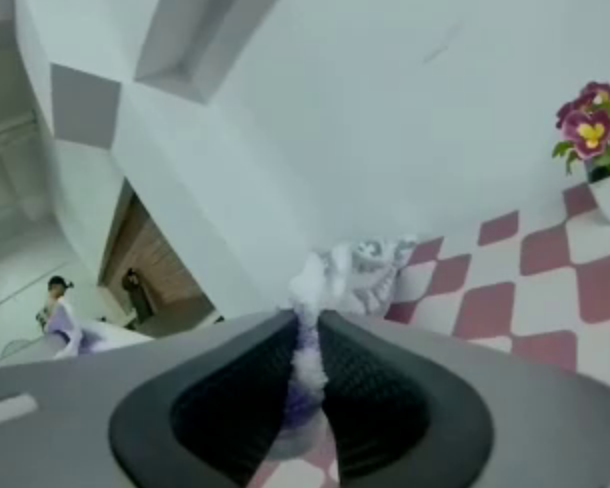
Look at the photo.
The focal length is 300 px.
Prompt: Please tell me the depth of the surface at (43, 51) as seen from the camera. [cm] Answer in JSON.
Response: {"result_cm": 54.2}

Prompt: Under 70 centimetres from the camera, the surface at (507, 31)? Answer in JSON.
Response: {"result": true}

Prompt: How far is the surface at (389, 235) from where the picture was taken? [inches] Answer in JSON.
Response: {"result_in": 26.0}

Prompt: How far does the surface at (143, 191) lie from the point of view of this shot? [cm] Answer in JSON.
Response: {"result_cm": 91.6}

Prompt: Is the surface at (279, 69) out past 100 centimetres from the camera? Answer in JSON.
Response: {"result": false}

